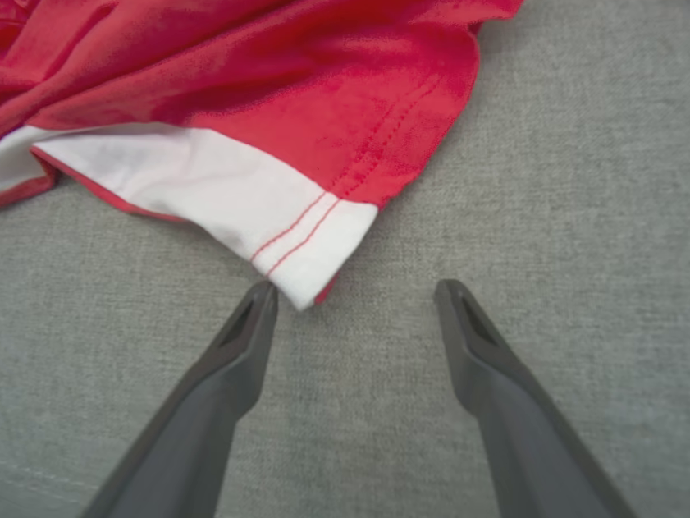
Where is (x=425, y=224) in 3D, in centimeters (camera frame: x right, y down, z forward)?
(2.1, -0.9, 10.7)

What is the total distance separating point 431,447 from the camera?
0.094 metres

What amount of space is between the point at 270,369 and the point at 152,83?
0.095m

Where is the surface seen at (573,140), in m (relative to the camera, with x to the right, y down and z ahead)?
(0.059, -0.030, 0.104)

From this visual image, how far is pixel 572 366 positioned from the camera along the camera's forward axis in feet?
0.290

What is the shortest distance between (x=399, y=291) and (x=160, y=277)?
0.249ft

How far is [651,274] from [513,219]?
31 mm

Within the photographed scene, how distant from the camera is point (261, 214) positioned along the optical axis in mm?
104

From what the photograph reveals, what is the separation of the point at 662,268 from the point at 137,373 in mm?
141

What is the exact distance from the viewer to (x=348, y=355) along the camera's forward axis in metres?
0.104

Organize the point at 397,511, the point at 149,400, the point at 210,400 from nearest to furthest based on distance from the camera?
the point at 210,400 → the point at 397,511 → the point at 149,400

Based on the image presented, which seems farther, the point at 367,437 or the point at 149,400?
the point at 149,400

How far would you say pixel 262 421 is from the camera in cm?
10.8

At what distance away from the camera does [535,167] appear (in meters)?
0.104

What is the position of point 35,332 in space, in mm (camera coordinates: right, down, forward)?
(-109, 26, 139)

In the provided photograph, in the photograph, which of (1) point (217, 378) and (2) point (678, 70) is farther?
(2) point (678, 70)

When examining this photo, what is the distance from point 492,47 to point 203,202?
0.097 metres

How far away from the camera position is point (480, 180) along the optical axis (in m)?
0.107

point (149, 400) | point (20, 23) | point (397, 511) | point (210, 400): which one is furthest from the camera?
point (20, 23)

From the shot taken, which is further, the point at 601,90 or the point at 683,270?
the point at 601,90

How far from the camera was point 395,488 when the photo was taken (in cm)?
9.5

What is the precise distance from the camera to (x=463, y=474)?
0.300 ft

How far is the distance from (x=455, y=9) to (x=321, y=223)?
0.075 meters
